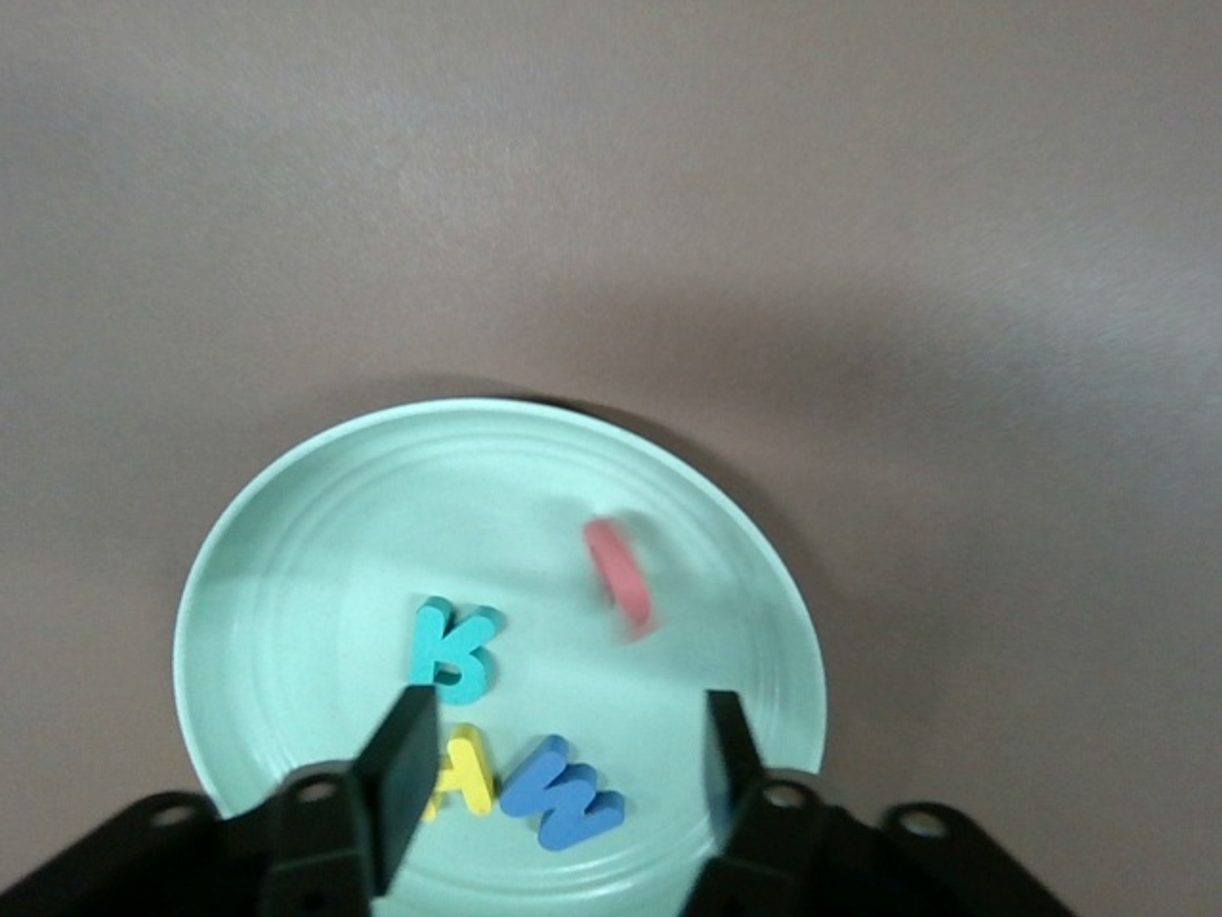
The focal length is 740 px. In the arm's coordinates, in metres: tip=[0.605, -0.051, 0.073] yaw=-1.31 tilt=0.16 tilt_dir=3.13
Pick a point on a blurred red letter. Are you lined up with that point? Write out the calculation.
Blurred red letter: pixel (619, 574)
Spot straight below the gripper: (594, 604)
Offset right in the image ≈ 0.008 m
Offset up in the image ≈ 0.012 m
Image right, in the arm's axes = (cos(yaw), sin(yaw)) = (cos(-1.31), sin(-1.31)) = (0.258, -0.966)
Image up, in the arm's axes = (-sin(yaw), cos(yaw)) = (0.966, 0.258)
Move = offset right × image right + offset up × image up = 0.008 × (0.258, -0.966) + 0.012 × (0.966, 0.258) = (0.014, -0.005) m
New position = tip + move = (0.605, -0.051) + (0.014, -0.005) = (0.619, -0.056) m
Distance to move = √(0.014² + (-0.005)²) = 0.015 m
Lined up (within 0.02 m)? 0.015 < 0.02, so yes
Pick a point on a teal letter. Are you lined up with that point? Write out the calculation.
Teal letter: pixel (455, 648)
Spot straight below the gripper: (594, 604)
Offset right in the image ≈ -0.045 m
Offset up in the image ≈ -0.012 m
Image right, in the arm's axes = (cos(yaw), sin(yaw)) = (cos(-1.31), sin(-1.31)) = (0.258, -0.966)
Image up, in the arm's axes = (-sin(yaw), cos(yaw)) = (0.966, 0.258)
Move = offset right × image right + offset up × image up = -0.045 × (0.258, -0.966) + (-0.012) × (0.966, 0.258) = (-0.023, 0.040) m
New position = tip + move = (0.605, -0.051) + (-0.023, 0.040) = (0.582, -0.011) m
Distance to move = √((-0.023)² + 0.040²) = 0.046 m
Lined up (within 0.02 m)? 0.046 ≥ 0.02, so no
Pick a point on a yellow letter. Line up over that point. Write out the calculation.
Yellow letter: pixel (463, 770)
Spot straight below the gripper: (594, 604)
Offset right in the image ≈ -0.046 m
Offset up in the image ≈ -0.058 m
Image right, in the arm's axes = (cos(yaw), sin(yaw)) = (cos(-1.31), sin(-1.31)) = (0.258, -0.966)
Image up, in the arm's axes = (-sin(yaw), cos(yaw)) = (0.966, 0.258)
Move = offset right × image right + offset up × image up = -0.046 × (0.258, -0.966) + (-0.058) × (0.966, 0.258) = (-0.068, 0.029) m
New position = tip + move = (0.605, -0.051) + (-0.068, 0.029) = (0.537, -0.022) m
Distance to move = √((-0.068)² + 0.029²) = 0.074 m
Lined up already (within 0.02 m)? 0.074 ≥ 0.02, so no
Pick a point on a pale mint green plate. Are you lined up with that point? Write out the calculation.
Pale mint green plate: pixel (306, 574)
Spot straight below the gripper: (594, 604)
Offset right in the image ≈ -0.091 m
Offset up in the image ≈ 0.013 m
Image right, in the arm's axes = (cos(yaw), sin(yaw)) = (cos(-1.31), sin(-1.31)) = (0.258, -0.966)
Image up, in the arm's axes = (-sin(yaw), cos(yaw)) = (0.966, 0.258)
Move = offset right × image right + offset up × image up = -0.091 × (0.258, -0.966) + 0.013 × (0.966, 0.258) = (-0.011, 0.091) m
New position = tip + move = (0.605, -0.051) + (-0.011, 0.091) = (0.594, 0.040) m
Distance to move = √((-0.011)² + 0.091²) = 0.092 m
Lined up (within 0.02 m)? 0.092 ≥ 0.02, so no
